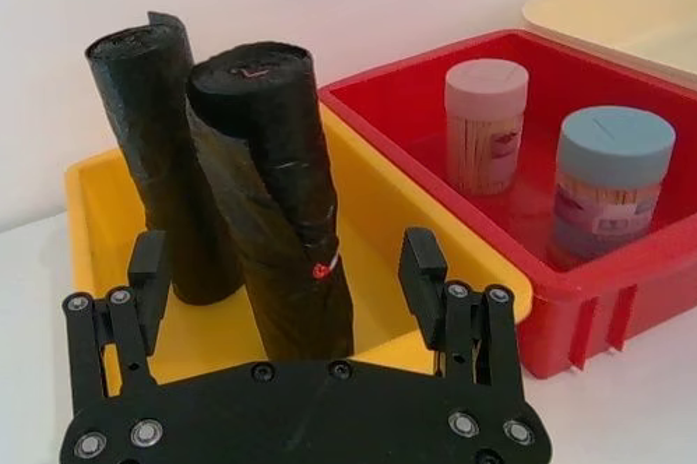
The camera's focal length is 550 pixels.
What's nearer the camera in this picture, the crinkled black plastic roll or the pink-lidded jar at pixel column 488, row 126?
The crinkled black plastic roll

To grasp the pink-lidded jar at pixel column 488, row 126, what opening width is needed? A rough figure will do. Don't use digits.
Five centimetres

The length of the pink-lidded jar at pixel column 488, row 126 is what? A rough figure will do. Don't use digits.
Ten centimetres

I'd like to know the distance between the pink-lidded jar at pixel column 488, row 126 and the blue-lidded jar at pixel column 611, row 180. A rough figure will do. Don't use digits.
Ten centimetres

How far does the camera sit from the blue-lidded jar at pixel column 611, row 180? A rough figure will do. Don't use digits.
Twenty-eight centimetres

